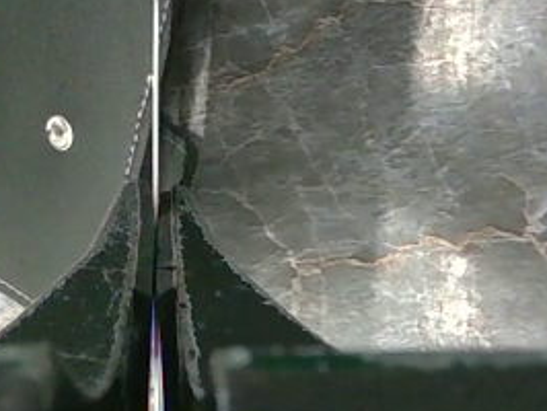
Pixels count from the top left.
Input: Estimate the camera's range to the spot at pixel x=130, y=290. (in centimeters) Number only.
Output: 9.7
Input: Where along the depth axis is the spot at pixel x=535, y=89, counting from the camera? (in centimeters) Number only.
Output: 14.9
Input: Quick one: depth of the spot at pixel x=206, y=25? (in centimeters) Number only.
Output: 18.1
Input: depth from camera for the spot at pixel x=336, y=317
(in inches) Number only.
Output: 7.3
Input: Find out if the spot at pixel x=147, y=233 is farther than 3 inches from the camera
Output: yes
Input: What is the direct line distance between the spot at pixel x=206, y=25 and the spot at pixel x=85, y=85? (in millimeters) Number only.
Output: 34
